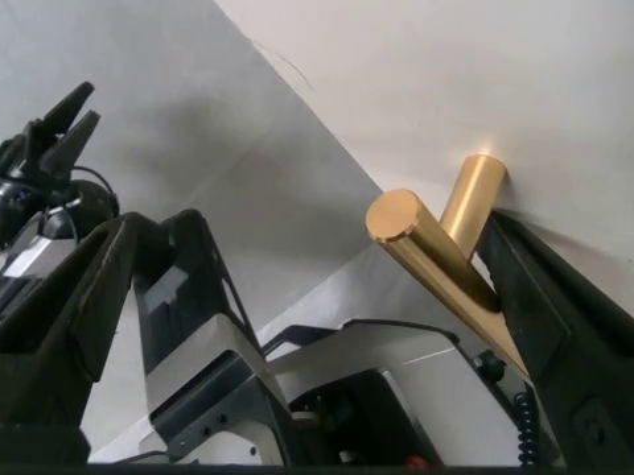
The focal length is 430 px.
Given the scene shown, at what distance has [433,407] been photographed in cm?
76.6

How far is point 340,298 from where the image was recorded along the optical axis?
100.5 cm

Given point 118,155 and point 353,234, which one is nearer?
point 118,155

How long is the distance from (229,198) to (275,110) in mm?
206

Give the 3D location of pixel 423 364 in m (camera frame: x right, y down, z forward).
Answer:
(0.189, 0.230, 0.806)

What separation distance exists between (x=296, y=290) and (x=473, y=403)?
474mm

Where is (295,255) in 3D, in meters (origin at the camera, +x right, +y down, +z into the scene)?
(-0.051, 0.040, 0.984)

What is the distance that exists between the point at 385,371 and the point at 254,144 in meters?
0.469

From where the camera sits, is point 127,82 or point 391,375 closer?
point 127,82

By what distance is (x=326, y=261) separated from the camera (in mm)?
1020

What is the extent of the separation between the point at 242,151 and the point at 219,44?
0.620 feet

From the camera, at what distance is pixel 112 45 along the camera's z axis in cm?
58.9

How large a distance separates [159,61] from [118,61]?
5.8cm

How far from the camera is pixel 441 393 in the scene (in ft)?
2.515

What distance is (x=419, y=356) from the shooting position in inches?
32.13

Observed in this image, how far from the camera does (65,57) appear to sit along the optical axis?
59.3 cm

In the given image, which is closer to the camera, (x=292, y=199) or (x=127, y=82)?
(x=127, y=82)

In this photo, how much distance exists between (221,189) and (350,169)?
0.249 meters

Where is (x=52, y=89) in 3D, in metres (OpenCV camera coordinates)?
(-0.401, -0.226, 0.619)

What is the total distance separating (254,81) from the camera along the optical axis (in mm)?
666

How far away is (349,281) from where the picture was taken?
1009 millimetres
